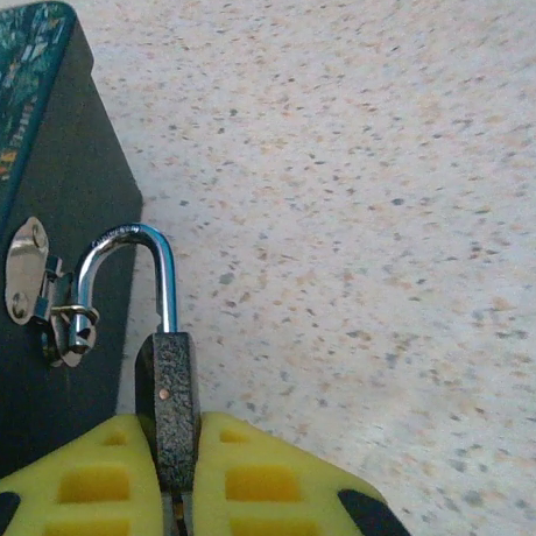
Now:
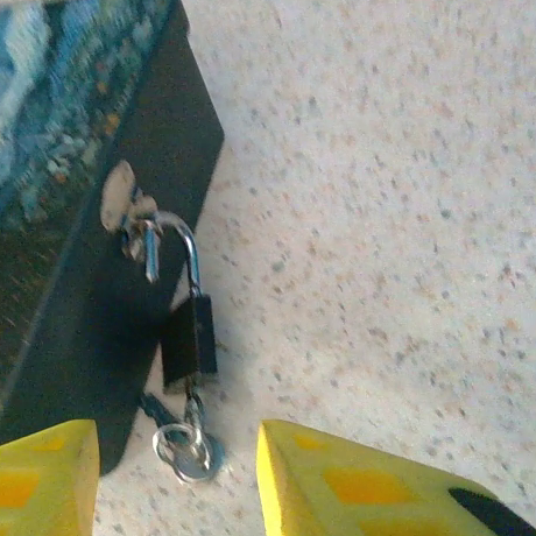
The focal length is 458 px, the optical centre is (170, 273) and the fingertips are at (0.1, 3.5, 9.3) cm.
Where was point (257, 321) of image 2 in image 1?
[213, 344]
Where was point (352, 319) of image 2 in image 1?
[326, 325]
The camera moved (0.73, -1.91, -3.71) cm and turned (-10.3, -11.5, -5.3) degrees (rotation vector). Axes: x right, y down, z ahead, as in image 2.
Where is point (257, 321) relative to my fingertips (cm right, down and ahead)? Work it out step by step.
Match in image 1: (213, 344)
Lens distortion: small
Without the rotation = (213, 344) rotated by (10.3, 11.5, 5.3) degrees = (305, 270)
Shift in y = 270 - 321 = -51 px
Pixels from centre = 270 - 273 = -3 px
Depth = (focal length * move down - pixels from centre * move ahead) / shift = (458 * (-1.91) - (-3) * (-3.71)) / (-51) = (-874.78 - 11.13) / (-51) = -885.91 / (-51) = 17.4 cm
Right of the camera = (x - centre x) * depth / focal length = (257 - 170) * 17.4 / 458 = 3.3 cm
Down from the camera = (y - centre y) * depth / focal length = (321 - 273) * 17.4 / 458 = 1.8 cm
From the fingertips = (right, down, depth) - fingertips = (3.3, 1.8, 17.4) - (0.1, 3.5, 9.3) = (3.2, -1.7, 8.1) cm
If I closed now, would that point be between the fingertips? no
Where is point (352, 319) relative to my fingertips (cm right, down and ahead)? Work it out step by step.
Match in image 1: (326, 325)
Lens distortion: small
Without the rotation = (326, 325) rotated by (10.3, 11.5, 5.3) degrees = (434, 263)
Shift in x = 434 - 352 = 82 px
Pixels from centre = 434 - 170 = 264 px
Depth = (focal length * move right - pixels from centre * move ahead) / shift = (458 * 0.73 - 264 * (-3.71)) / 82 = (334.34 - (-979.44)) / 82 = 1313.78 / 82 = 16.0 cm
Right of the camera = (x - centre x) * depth / focal length = (352 - 170) * 16.0 / 458 = 6.4 cm
Down from the camera = (y - centre y) * depth / focal length = (319 - 273) * 16.0 / 458 = 1.6 cm
From the fingertips = (right, down, depth) - fingertips = (6.4, 1.6, 16.0) - (0.1, 3.5, 9.3) = (6.3, -1.9, 6.7) cm
If I closed now, would that point be between the fingertips? no
